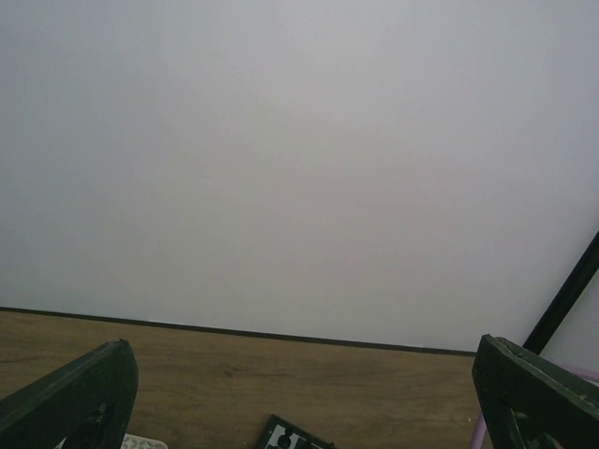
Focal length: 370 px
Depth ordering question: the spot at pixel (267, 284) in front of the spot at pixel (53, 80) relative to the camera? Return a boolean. False
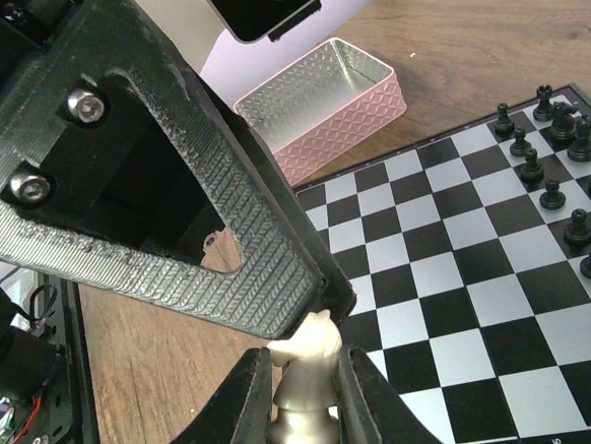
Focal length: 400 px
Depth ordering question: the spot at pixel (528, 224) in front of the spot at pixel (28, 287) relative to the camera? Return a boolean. True
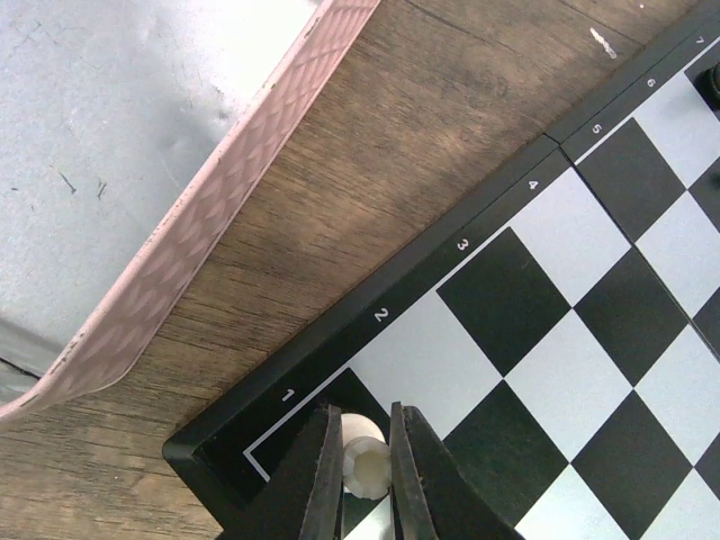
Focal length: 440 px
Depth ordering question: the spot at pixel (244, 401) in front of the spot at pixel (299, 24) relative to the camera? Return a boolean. True
